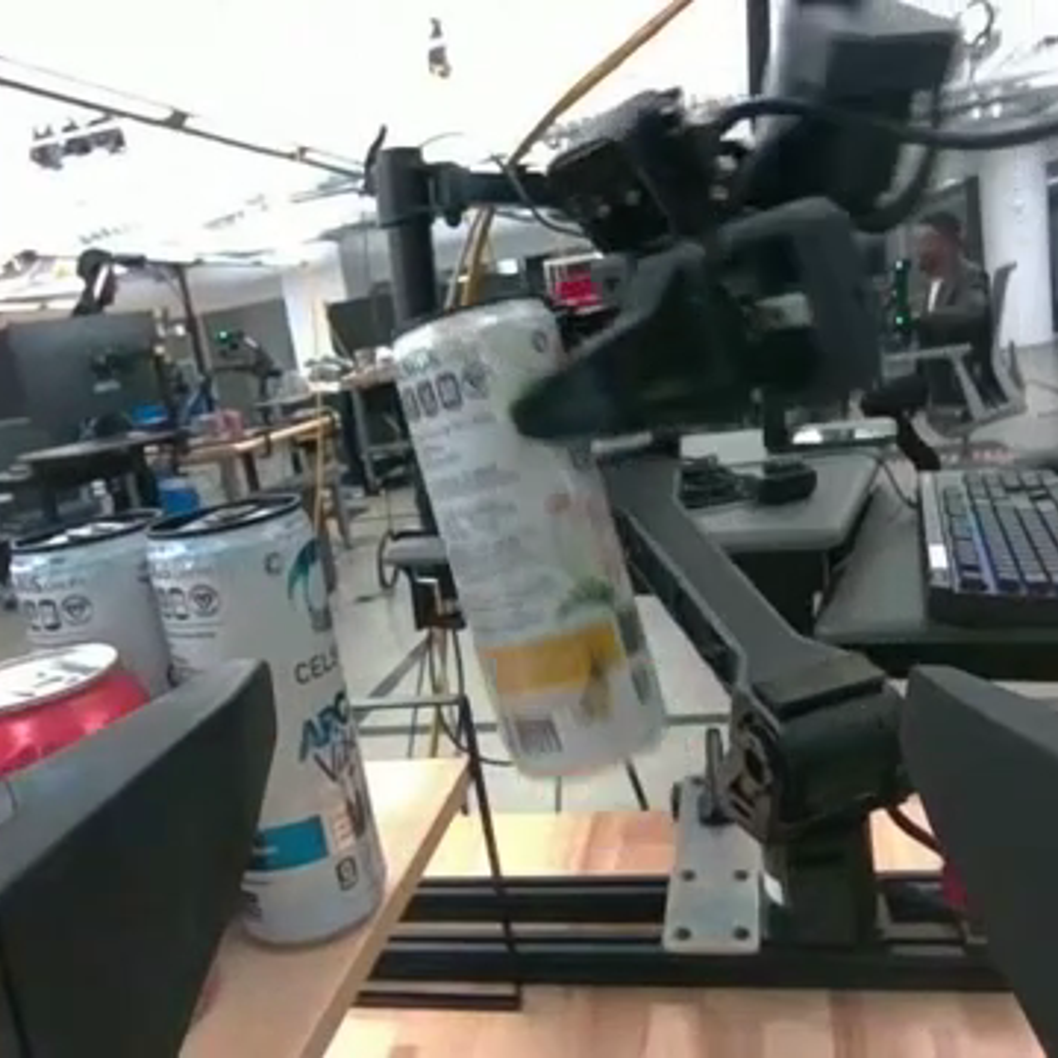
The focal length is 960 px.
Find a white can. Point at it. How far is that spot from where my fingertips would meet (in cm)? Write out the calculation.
Where the fingertips would meet: at (593, 704), depth ≈ 11.0 cm
White can: at (530, 545), depth ≈ 30.3 cm
Forward = object depth - fingertip depth = 30.3 - 11.0 = 19.3 cm
Right of the fingertips ≈ -0.2 cm
Down from the fingertips ≈ -1.7 cm
Straight-line distance = √(forward² + right² + down²) = √(19.3² + (-0.2)² + (-1.7)²) = 19.4 cm
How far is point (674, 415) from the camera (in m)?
0.315
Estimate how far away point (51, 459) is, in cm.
376.3
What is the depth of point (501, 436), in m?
0.301
